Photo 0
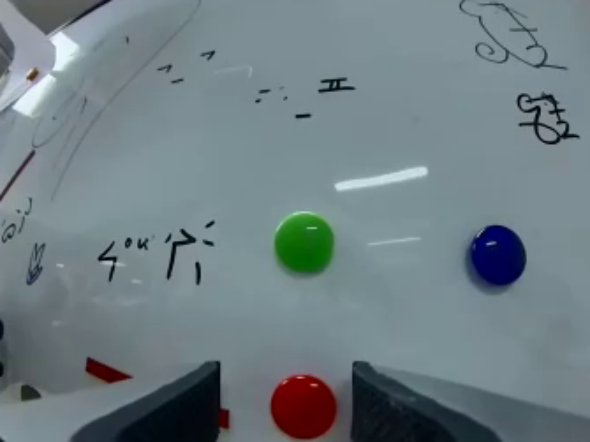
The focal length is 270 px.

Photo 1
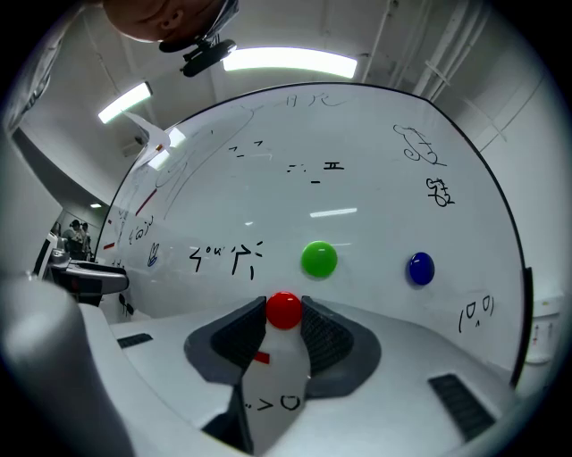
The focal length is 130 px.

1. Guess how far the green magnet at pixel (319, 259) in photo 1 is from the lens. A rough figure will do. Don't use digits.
eleven centimetres
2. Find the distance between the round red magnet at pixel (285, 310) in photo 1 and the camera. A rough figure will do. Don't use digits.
ten centimetres
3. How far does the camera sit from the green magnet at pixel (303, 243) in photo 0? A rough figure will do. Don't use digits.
thirteen centimetres
